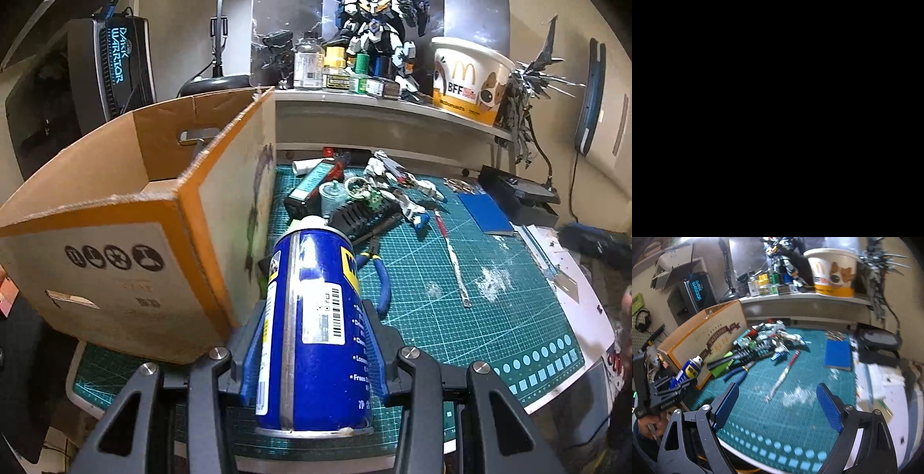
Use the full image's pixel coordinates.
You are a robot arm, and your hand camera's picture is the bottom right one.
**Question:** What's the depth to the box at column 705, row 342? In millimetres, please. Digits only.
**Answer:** 289

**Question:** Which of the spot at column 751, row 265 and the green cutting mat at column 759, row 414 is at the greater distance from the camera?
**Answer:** spot at column 751, row 265

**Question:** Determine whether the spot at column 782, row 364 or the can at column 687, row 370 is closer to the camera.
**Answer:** can at column 687, row 370

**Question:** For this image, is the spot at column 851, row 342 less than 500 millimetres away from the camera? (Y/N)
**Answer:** Y

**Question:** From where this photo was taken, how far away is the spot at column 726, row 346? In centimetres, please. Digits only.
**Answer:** 38.0

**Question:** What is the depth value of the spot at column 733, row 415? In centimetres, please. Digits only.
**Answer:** 21.2

